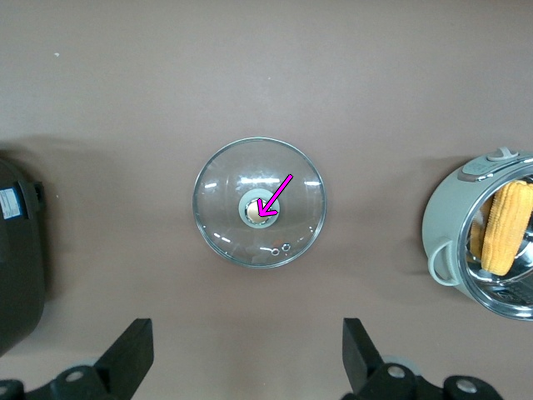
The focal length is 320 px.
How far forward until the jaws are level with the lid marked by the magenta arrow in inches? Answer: 14.6 inches
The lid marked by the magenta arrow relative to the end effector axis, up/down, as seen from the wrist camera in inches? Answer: Up 0.5 inches
